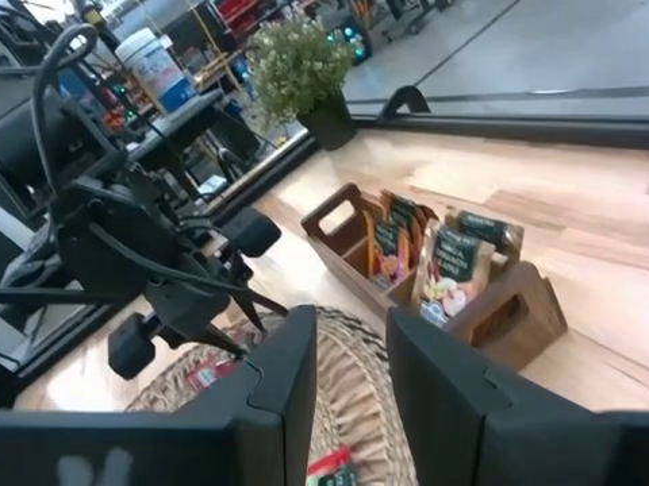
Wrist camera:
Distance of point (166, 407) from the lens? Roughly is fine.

17 inches or so.

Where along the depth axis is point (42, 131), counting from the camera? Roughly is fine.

Estimated at 11 inches.

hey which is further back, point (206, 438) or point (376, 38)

Point (376, 38) is further away.

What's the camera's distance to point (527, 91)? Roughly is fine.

Roughly 97 inches.

